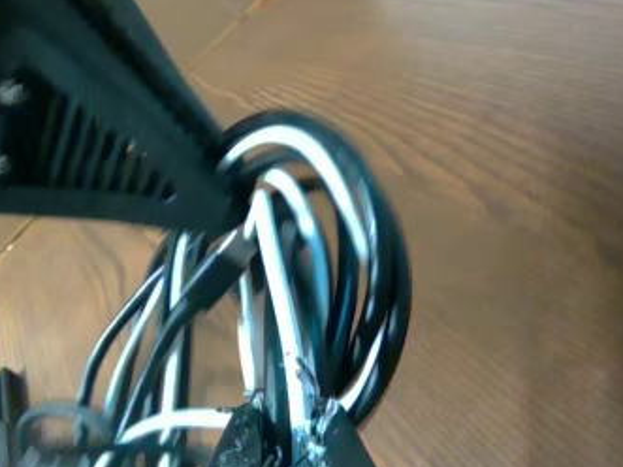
pixel <416, 176> vs pixel <236, 166> farther: Pixel <416, 176>.
pixel <202, 157> distance from lens: 160mm.
pixel <343, 330> distance from lens: 122mm.
pixel <488, 281> z-depth: 364mm.
sensor-to-pixel <437, 6> distance: 621mm.
